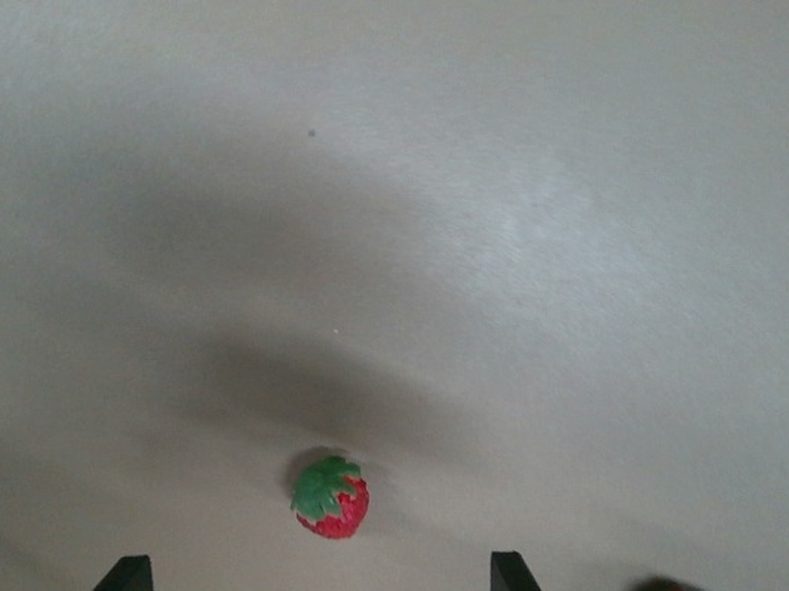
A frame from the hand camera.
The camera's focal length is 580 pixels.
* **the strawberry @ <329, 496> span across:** 0.03 m
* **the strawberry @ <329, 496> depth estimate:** 0.22 m
